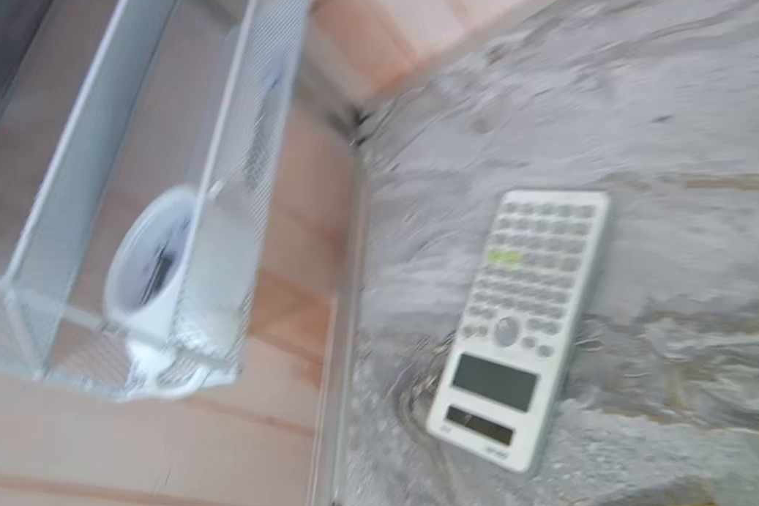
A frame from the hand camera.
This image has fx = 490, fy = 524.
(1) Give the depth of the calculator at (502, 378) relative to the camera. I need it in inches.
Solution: 11.6
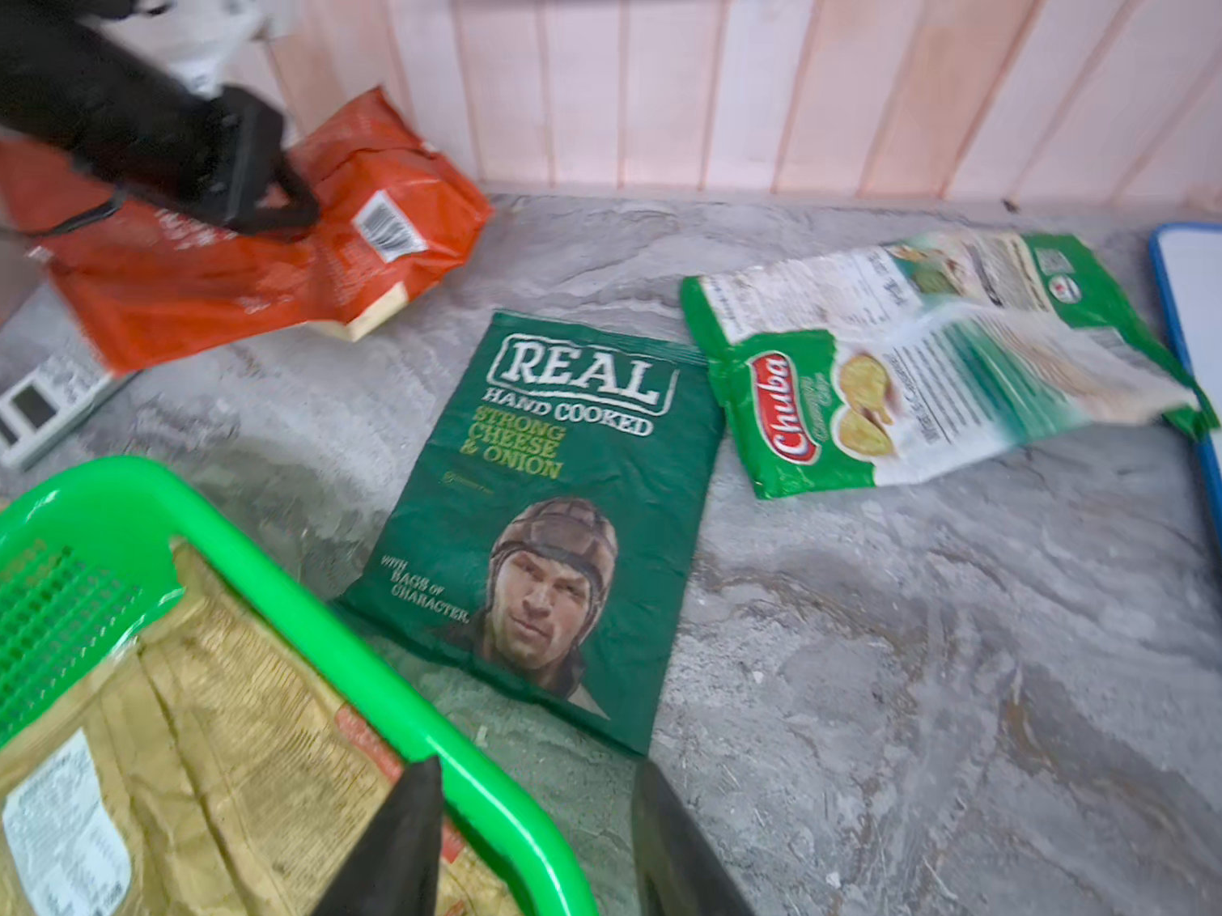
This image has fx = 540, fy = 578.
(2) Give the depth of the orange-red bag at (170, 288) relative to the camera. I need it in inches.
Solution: 13.1
